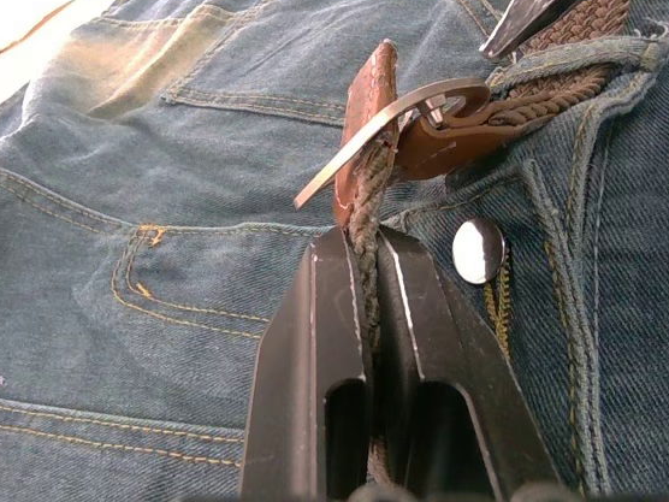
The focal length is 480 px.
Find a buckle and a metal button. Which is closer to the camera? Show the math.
Buckle: pixel (384, 119), depth: about 8.8 cm
Metal button: pixel (478, 248), depth: about 11.3 cm
Depths: 8.8 < 11.3
Closer: buckle
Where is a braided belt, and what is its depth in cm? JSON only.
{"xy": [587, 21], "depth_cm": 15.0}
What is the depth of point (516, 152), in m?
0.120
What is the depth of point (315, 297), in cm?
6.9
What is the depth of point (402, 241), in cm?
8.1
